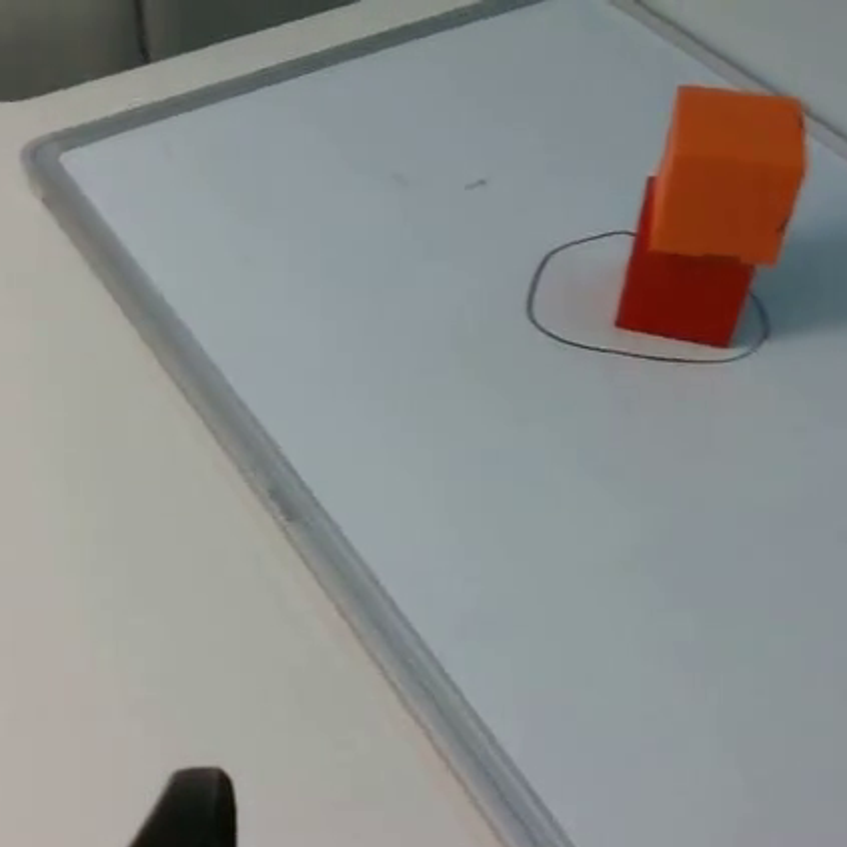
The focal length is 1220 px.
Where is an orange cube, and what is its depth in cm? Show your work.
Location: (731, 171)
Edges: (720, 255), (742, 92)
Span in the image = sqrt((742 - 720)^2 + (255 - 92)^2) = 164 px
Actual span: about 6.5 cm
Distance from the camera = focal length * actual span / span in the image = 1220 * 6.5 / 164 = 48.4 cm
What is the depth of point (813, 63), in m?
0.73
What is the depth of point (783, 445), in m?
0.52
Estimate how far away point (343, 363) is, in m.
0.56
